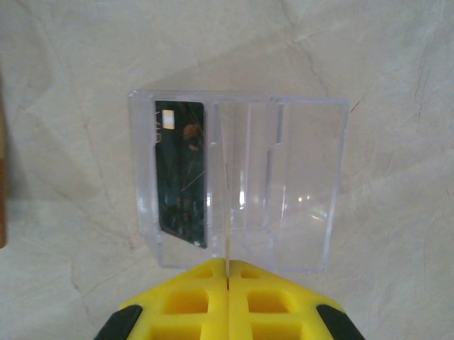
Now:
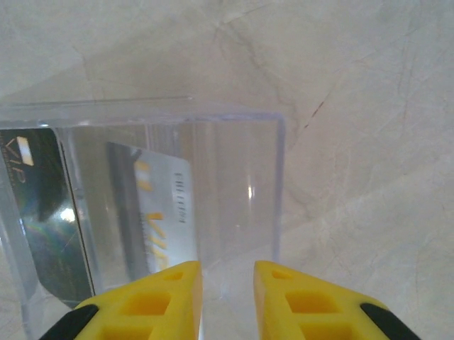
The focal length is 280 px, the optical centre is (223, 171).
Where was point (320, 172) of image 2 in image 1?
[353, 155]
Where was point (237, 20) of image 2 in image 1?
[304, 40]
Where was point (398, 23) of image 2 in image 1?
[417, 47]
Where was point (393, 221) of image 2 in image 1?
[407, 200]
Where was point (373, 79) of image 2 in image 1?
[396, 87]
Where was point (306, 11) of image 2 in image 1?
[352, 36]
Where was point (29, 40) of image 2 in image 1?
[167, 47]
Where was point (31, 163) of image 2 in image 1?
[172, 128]
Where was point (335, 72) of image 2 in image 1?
[369, 80]
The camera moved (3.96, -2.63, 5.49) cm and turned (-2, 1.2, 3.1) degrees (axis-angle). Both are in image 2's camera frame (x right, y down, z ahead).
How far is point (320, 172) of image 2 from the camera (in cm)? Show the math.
Same point in image 1: (353, 155)
Lens distortion: small
With the camera's turn undone = (353, 155) rotated by (2, -1.2, -3.1) degrees = (345, 139)
Shift in y = 139 - 172 = -33 px
Pixels from centre = 139 - 171 = -32 px
Depth = (focal length × move down - pixels from centre × move ahead) / shift = (280 × (-2.63) - (-32) × 5.49) / (-33) = (-736.4 - (-175.68)) / (-33) = -560.72 / (-33) = 17.0 cm
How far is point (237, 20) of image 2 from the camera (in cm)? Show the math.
Same point in image 1: (304, 40)
Lens distortion: small
With the camera's turn undone = (304, 40) rotated by (2, -1.2, -3.1) degrees = (292, 25)
Shift in x = 292 - 237 = 55 px
Pixels from centre = 292 - 223 = 69 px
Depth = (focal length × move right - pixels from centre × move ahead) / shift = (280 × 3.96 - 69 × 5.49) / 55 = (1108.8 - 378.81) / 55 = 729.99 / 55 = 13.3 cm
